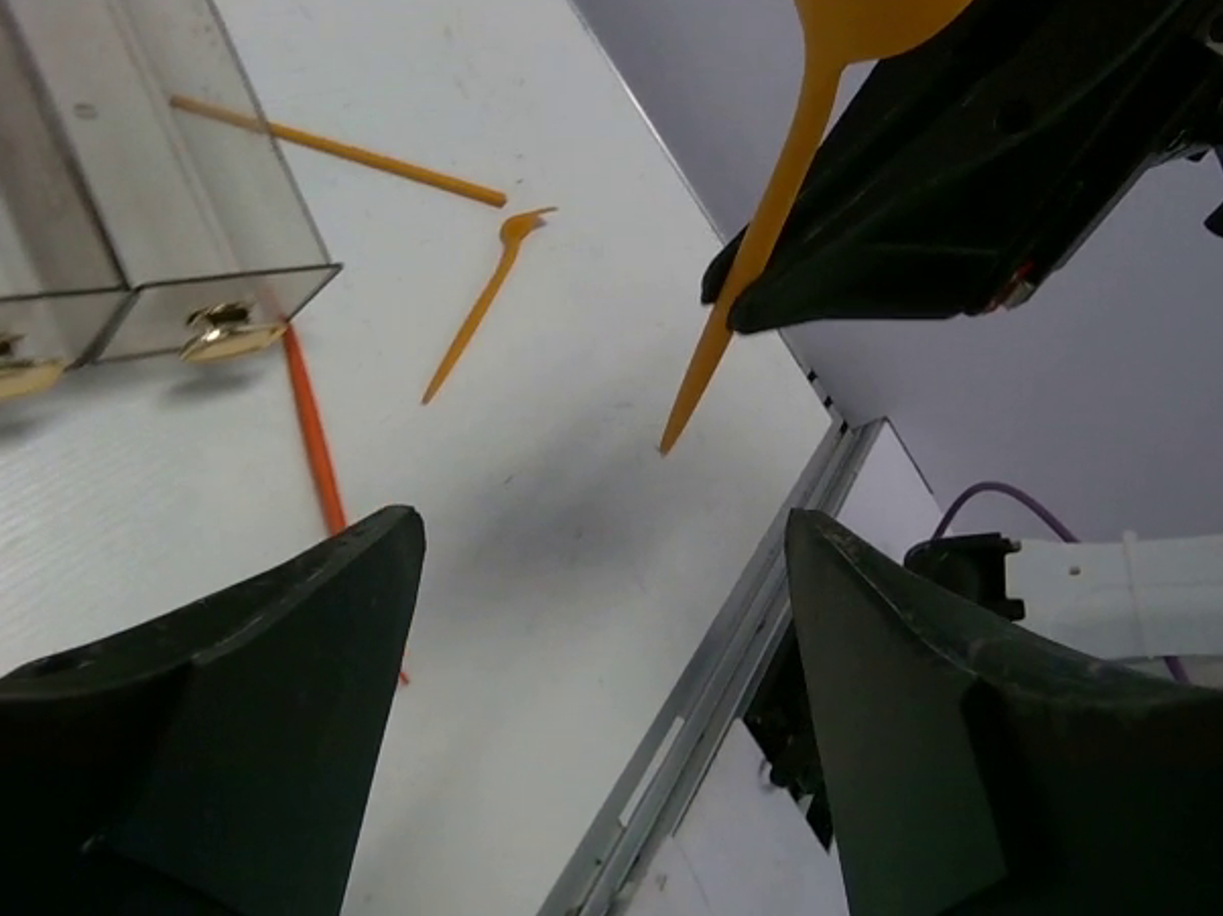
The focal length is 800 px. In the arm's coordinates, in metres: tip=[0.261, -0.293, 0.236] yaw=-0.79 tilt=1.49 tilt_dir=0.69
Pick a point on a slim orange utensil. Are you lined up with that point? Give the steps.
Slim orange utensil: at (872, 1)
Where the gripper would land if lowered straight down: (184, 718)
Error right in the picture ≈ -0.010 m, after correcting for the viewing angle (in raw pixels, the point is right of the landing spot)
Error up in the picture ≈ 0.069 m
Picture right, in the arm's axes = (cos(yaw), sin(yaw)) = (cos(-0.79), sin(-0.79)) = (0.704, -0.710)
Picture up, in the arm's axes = (-sin(yaw), cos(yaw)) = (0.710, 0.704)
Move = error right × picture right + error up × picture up = -0.010 × (0.704, -0.710) + 0.069 × (0.710, 0.704) = (0.042, 0.056) m
Goal = tip + move = (0.261, -0.293) + (0.042, 0.056) = (0.303, -0.237) m
Length of the move = √(0.042² + 0.056²) = 0.070 m
Lined up (within 0.02 m)? 0.070 ≥ 0.02, so no
